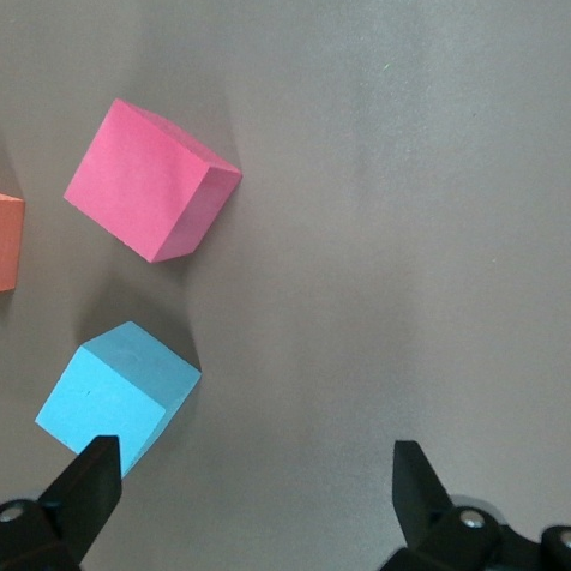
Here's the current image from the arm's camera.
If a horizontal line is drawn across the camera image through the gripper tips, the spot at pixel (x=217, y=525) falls below it.
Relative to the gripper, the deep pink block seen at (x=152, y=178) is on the left.
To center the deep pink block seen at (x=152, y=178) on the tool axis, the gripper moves 2.2 inches to the left and 4.4 inches up.
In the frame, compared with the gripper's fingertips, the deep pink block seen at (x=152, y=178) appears higher.
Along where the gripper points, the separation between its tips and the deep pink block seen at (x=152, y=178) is 3.1 inches.
